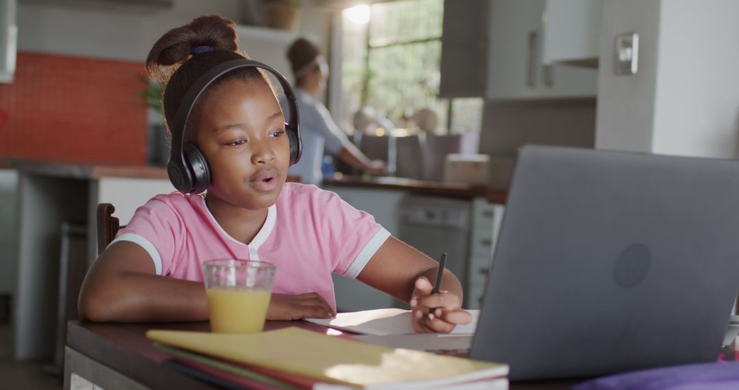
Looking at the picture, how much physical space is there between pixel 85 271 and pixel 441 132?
9.57 ft

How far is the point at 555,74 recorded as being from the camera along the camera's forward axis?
4230 millimetres

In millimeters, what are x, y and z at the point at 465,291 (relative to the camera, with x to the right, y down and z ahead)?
(468, 472, 4172)

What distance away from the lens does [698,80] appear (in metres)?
2.73

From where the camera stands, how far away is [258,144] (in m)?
1.31

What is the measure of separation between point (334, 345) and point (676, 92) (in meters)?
2.20

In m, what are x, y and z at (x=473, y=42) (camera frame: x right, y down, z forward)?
(0.59, -0.86, 4.84)

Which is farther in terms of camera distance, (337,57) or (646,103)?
(337,57)

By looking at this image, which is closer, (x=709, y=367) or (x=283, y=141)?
(x=709, y=367)

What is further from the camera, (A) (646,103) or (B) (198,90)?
(A) (646,103)

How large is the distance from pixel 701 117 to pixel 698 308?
2040 millimetres

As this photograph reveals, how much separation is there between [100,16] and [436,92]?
7.99ft

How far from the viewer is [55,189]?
392 centimetres

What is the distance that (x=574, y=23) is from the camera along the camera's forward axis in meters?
3.06

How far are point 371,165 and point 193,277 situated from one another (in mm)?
3702

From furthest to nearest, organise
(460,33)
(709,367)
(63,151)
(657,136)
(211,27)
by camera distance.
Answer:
(63,151), (460,33), (657,136), (211,27), (709,367)

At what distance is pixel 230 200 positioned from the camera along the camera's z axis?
135 cm

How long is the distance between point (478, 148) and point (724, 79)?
102 inches

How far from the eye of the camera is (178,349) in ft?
2.66

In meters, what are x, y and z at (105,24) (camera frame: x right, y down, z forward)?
(-1.85, -1.19, 6.02)

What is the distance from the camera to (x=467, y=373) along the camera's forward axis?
69cm

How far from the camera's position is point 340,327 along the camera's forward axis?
1.06 m

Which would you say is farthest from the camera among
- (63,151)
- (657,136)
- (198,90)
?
(63,151)
